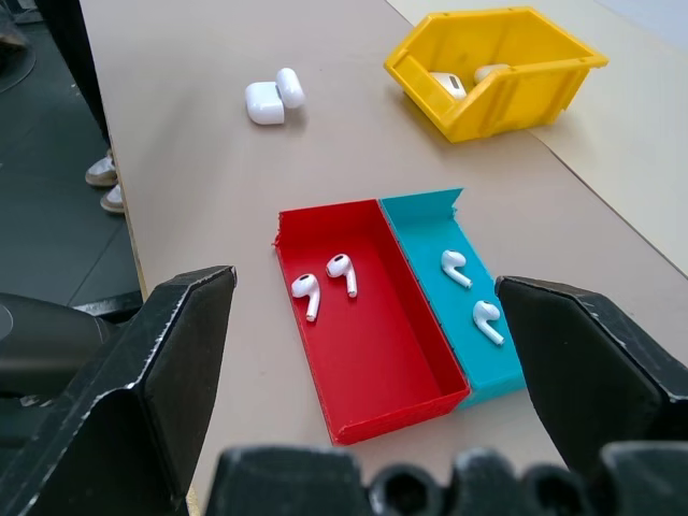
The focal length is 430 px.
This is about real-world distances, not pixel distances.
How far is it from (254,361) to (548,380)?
198mm

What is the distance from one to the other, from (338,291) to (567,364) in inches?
8.71

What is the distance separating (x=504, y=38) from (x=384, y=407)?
1.428 ft

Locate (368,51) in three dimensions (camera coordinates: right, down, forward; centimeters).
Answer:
(3.7, -25.5, 52.3)

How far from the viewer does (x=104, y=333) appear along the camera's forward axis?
505mm

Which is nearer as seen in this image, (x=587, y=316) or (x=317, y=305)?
(x=587, y=316)

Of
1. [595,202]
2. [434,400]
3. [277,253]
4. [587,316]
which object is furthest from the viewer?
[595,202]

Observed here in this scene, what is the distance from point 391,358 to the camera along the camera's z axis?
26.5 cm

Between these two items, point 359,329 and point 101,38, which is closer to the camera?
point 359,329

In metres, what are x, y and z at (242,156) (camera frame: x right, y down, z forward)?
(-0.084, -0.089, 0.374)

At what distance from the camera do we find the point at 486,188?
0.386m

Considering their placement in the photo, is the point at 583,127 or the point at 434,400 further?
the point at 583,127

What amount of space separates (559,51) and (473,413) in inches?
15.28

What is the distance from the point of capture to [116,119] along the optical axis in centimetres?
38.5

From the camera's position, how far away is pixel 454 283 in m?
0.312

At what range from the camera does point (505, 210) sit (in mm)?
370

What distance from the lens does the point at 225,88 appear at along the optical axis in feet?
1.442

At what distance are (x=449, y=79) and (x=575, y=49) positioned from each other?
0.127 meters

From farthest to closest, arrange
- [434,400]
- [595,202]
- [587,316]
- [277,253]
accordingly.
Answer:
[595,202], [277,253], [434,400], [587,316]

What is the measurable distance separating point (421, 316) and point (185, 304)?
0.214m

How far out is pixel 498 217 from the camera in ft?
1.190

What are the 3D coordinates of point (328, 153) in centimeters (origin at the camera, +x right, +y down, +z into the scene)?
(-0.9, -9.6, 39.3)

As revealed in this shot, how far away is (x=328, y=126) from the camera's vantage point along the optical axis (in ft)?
1.376
